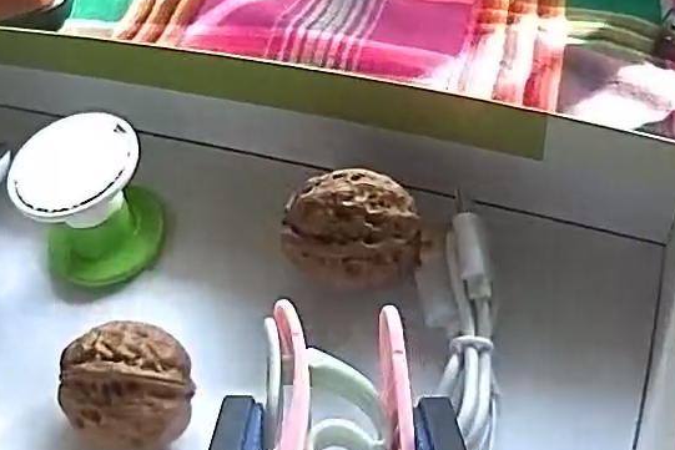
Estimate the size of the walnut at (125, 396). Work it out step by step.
Actual size ~ 2.7 cm
Edge pixels: (121, 448), (131, 321)
Apparent size = sqrt((131 - 121)**2 + (448 - 321)**2) = 127 px
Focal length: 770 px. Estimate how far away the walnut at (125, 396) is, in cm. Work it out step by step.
Depth = focal length * actual size / apparent size = 770 * 2.7 / 127 = 16.4 cm
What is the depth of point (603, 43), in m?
0.243
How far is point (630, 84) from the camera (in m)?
0.226
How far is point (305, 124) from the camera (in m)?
0.200
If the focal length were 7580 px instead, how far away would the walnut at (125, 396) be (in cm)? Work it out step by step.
Depth = focal length * actual size / apparent size = 7580 * 2.7 / 127 = 161.1 cm
